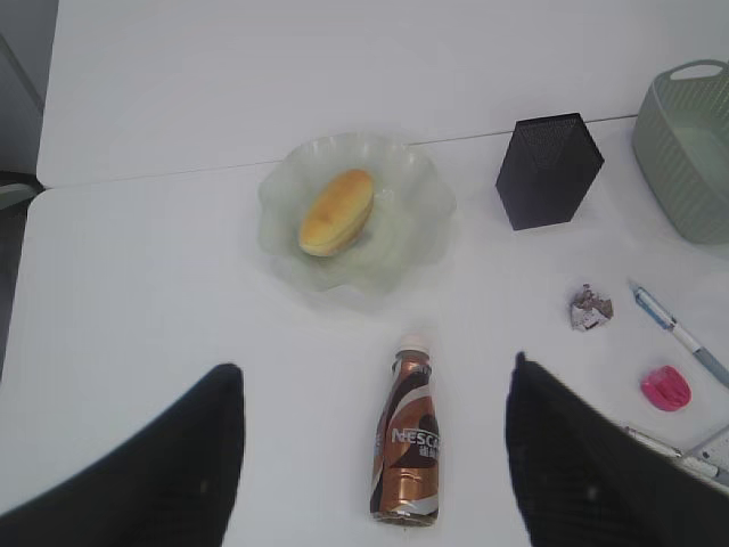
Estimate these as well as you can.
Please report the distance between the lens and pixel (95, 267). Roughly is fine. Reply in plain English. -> Seen from the camera, pixel (95, 267) lies at a depth of 628 millimeters.
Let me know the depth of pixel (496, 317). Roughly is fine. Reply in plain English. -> The camera is separated from pixel (496, 317) by 604 millimeters.
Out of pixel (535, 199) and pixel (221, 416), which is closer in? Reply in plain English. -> For pixel (535, 199) versus pixel (221, 416), closer to the camera is pixel (221, 416).
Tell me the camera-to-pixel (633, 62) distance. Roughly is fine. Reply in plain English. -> The camera is separated from pixel (633, 62) by 812 millimeters.
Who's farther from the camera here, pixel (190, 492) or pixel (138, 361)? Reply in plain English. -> Looking at pixel (190, 492) and pixel (138, 361), the one further back is pixel (138, 361).
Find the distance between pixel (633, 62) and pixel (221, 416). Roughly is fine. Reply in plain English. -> Straight-line distance, pixel (633, 62) to pixel (221, 416): 876 millimeters.
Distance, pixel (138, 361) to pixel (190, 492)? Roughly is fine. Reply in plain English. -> From pixel (138, 361) to pixel (190, 492) it is 529 millimeters.
